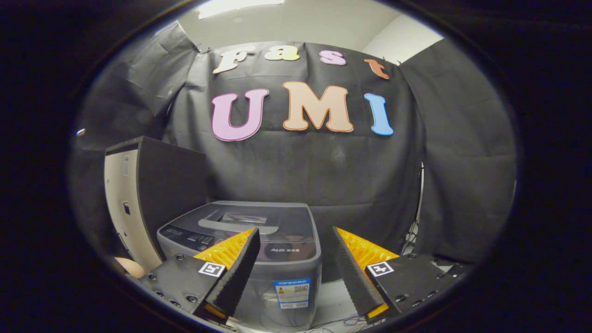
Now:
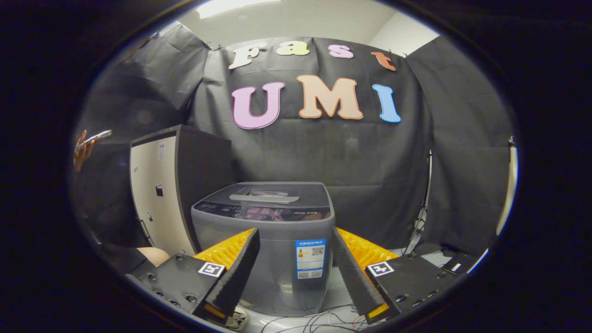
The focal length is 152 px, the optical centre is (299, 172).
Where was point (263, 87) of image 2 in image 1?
[246, 94]
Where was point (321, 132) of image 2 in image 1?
[307, 146]
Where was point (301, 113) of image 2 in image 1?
[286, 124]
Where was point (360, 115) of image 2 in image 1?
[350, 128]
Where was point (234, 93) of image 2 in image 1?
[214, 100]
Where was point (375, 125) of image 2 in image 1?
[366, 138]
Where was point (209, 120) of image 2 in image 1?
[186, 129]
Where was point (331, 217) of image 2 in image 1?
[317, 256]
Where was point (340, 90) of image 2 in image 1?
[329, 99]
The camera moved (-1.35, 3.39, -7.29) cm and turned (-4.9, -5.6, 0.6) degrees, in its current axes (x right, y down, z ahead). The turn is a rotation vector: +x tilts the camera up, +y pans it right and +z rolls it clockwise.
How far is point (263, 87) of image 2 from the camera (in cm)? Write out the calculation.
Same point in image 1: (246, 94)
Lens distortion: too large to triangulate
Depth by eye ≈ 66.7 cm
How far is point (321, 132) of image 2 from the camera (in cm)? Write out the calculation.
Same point in image 1: (307, 146)
Lens distortion: too large to triangulate
Depth by eye ≈ 68.4 cm
